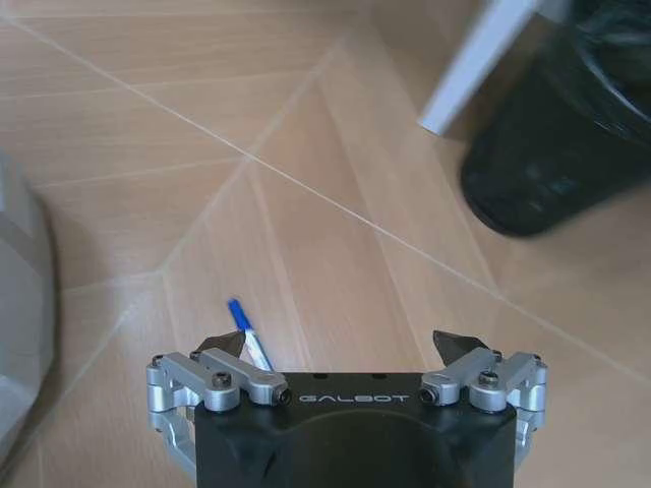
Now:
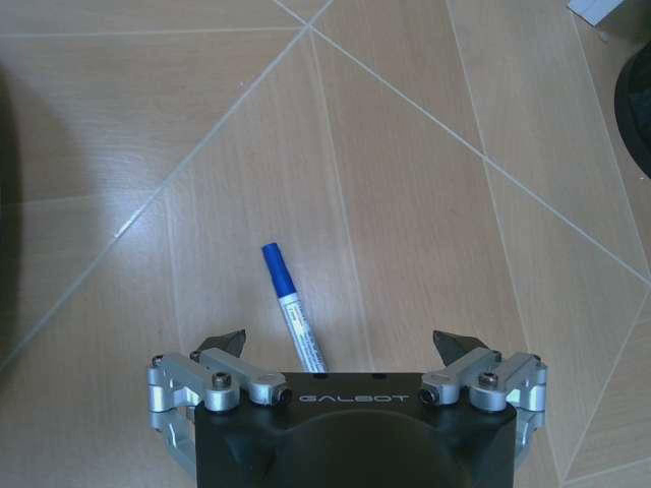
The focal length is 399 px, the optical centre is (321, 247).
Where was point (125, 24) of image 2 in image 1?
[127, 167]
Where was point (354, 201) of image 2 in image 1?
[290, 266]
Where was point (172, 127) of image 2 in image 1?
[163, 230]
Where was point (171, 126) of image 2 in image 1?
[162, 230]
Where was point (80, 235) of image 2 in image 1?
[105, 308]
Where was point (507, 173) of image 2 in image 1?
[392, 236]
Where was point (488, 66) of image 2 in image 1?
[371, 168]
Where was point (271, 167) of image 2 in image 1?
[232, 249]
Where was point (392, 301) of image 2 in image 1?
[323, 330]
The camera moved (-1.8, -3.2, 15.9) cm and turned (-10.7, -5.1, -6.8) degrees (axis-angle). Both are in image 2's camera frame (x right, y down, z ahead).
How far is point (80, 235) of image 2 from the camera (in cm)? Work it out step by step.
Same point in image 1: (105, 308)
Lens distortion: small
With the camera's turn undone = (105, 308) rotated by (10.7, 5.1, 6.8) degrees = (149, 209)
Disparity in x = 149 - 80 = 69 px
Pixels from centre = 149 - 321 = -172 px
Depth = (focal length · move right - pixels from centre · move ahead) / disparity = (399 · (-1.8) - (-172) · 15.9) / 69 = (-718.2 - (-2734.8)) / 69 = 2016.6 / 69 = 29.2 cm
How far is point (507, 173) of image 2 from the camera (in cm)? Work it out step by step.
Same point in image 1: (392, 236)
Lens distortion: small
With the camera's turn undone = (392, 236) rotated by (10.7, 5.1, 6.8) degrees = (437, 170)
Disparity in x = 437 - 507 = -70 px
Pixels from centre = 437 - 321 = 116 px
Depth = (focal length · move right - pixels from centre · move ahead) / disparity = (399 · (-1.8) - 116 · 15.9) / (-70) = (-718.2 - 1844.4) / (-70) = -2562.6 / (-70) = 36.6 cm
